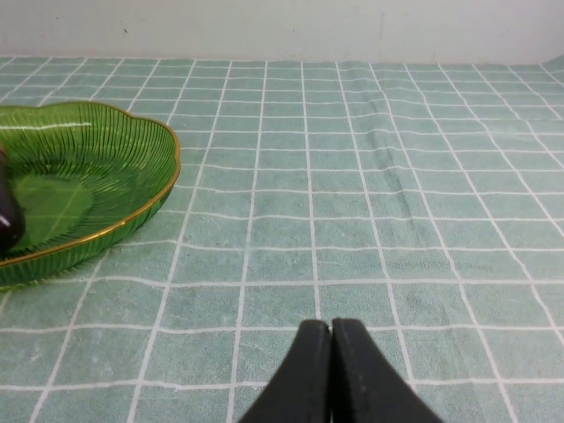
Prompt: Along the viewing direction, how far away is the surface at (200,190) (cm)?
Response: 44.8 cm

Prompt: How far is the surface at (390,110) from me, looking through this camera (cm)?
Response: 59.8 cm

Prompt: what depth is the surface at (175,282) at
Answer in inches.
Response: 13.9 in

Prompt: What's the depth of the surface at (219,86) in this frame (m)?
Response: 0.659 m

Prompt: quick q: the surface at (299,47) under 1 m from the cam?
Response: yes

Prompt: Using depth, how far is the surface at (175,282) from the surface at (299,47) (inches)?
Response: 19.1 in

